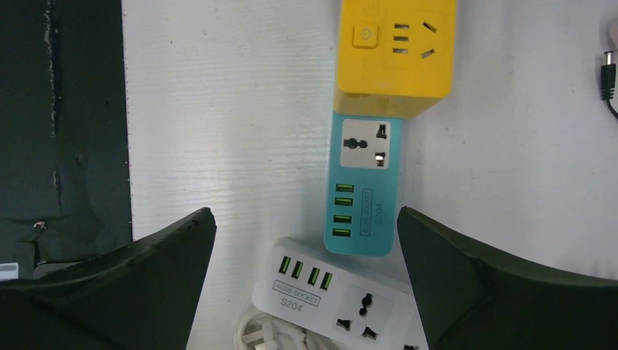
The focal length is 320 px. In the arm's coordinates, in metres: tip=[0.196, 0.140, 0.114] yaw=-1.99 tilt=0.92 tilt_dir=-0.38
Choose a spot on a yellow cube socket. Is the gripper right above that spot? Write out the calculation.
Yellow cube socket: at (396, 32)
Where the gripper would land: (314, 204)
Error right in the image: about 0.045 m
Error up in the image: about 0.092 m
Image right, in the arm's axes = (cos(yaw), sin(yaw)) = (cos(-1.99), sin(-1.99)) = (-0.407, -0.913)
Image up, in the arm's axes = (-sin(yaw), cos(yaw)) = (0.913, -0.407)
Move = error right * image right + error up * image up = 0.045 * (-0.407, -0.913) + 0.092 * (0.913, -0.407) = (0.066, -0.079) m
New position = tip + move = (0.196, 0.140) + (0.066, -0.079) = (0.262, 0.061) m
Length of the move = sqrt(0.066^2 + (-0.079)^2) = 0.103 m
Lined up (within 0.02 m)? 0.103 >= 0.02, so no
